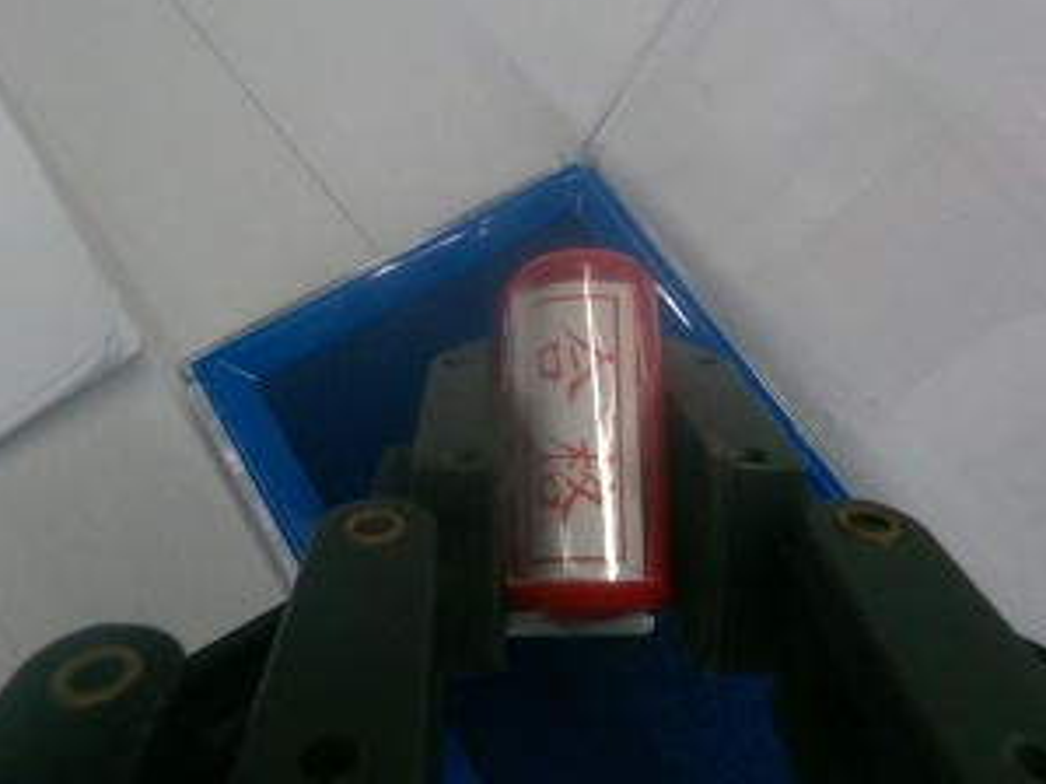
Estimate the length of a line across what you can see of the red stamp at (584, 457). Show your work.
Real span ≈ 4.4 cm
Edge pixels: (579, 249), (588, 620)
Span in the image = √((588 − 579)² + (620 − 249)²) = 371 px
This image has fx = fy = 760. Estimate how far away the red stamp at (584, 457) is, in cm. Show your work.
Depth = focal length × real span ÷ span in the image = 760 × 4.4 ÷ 371 = 9.0 cm
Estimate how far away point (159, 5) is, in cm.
17.7
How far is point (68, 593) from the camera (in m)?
0.13
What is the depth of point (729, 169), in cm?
17.1
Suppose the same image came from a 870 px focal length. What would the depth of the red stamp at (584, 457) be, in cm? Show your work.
Depth = focal length × real span ÷ span in the image = 870 × 4.4 ÷ 371 = 10.3 cm
